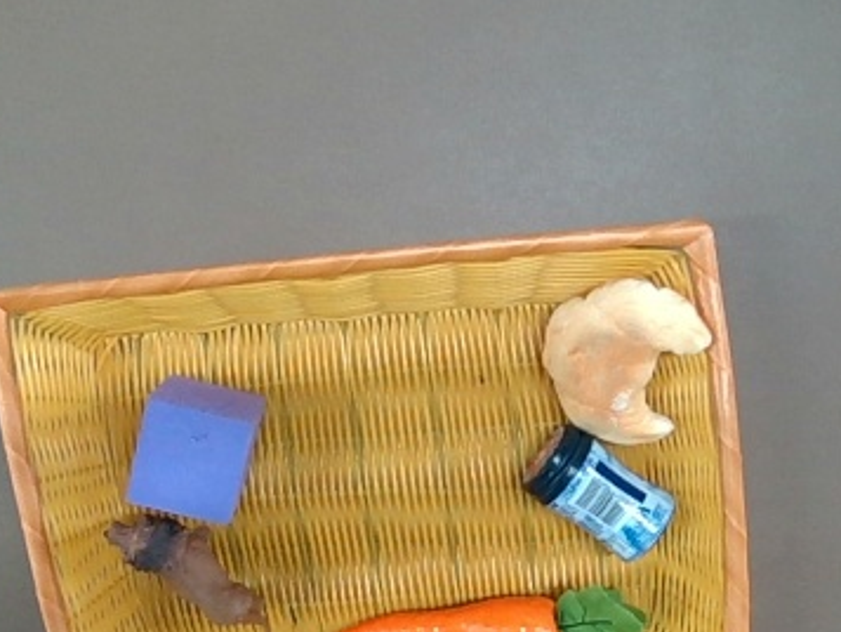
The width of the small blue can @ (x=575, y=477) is 4.2 centimeters.
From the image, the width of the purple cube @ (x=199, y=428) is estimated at 5.9 centimeters.
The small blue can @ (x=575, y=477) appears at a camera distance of 51.6 centimeters.
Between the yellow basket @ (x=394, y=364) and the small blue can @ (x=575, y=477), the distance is 12.7 centimeters.
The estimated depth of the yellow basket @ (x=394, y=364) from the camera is 54.9 centimeters.
